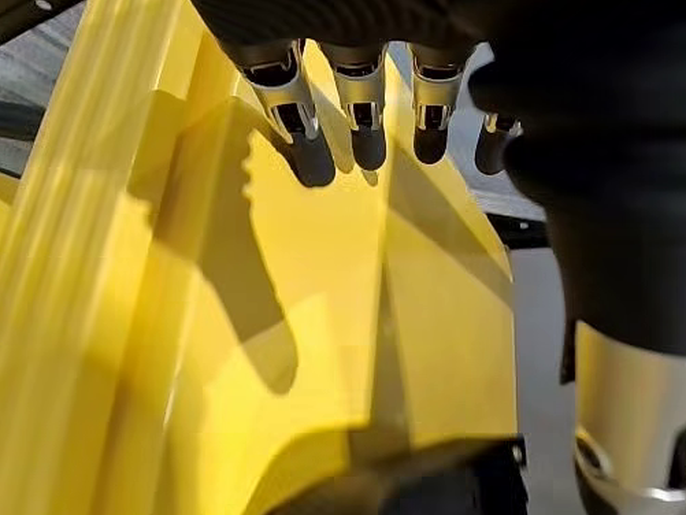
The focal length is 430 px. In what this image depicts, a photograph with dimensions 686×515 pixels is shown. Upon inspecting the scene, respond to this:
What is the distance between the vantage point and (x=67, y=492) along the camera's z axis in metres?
0.092

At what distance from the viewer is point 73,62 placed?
0.149m

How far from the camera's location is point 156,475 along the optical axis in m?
0.098

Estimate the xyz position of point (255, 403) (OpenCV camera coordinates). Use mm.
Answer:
(-26, 45, 135)

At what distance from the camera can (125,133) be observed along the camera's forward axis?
12.6 centimetres

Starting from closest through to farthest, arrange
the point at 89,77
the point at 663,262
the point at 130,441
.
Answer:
the point at 663,262
the point at 130,441
the point at 89,77

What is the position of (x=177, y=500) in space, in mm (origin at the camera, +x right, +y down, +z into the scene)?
(-37, 55, 101)

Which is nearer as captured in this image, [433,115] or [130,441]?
[130,441]

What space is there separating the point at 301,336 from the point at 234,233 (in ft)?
0.151

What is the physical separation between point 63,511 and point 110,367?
0.094ft

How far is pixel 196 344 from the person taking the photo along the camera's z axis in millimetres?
119

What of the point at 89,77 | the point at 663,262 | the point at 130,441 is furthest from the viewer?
the point at 89,77

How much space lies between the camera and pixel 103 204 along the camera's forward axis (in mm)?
121

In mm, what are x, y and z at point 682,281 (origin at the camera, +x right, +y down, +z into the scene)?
(42, 3, 50)

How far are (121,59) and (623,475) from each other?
166 mm

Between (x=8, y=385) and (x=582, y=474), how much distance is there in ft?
0.396

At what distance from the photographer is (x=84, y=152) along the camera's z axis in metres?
0.131

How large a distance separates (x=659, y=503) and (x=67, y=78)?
18.9 cm

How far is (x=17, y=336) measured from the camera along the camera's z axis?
107 mm

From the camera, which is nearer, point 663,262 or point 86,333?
point 663,262

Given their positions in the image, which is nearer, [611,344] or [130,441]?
[611,344]

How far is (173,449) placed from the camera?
10.1 centimetres

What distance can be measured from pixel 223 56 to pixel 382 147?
0.076 meters
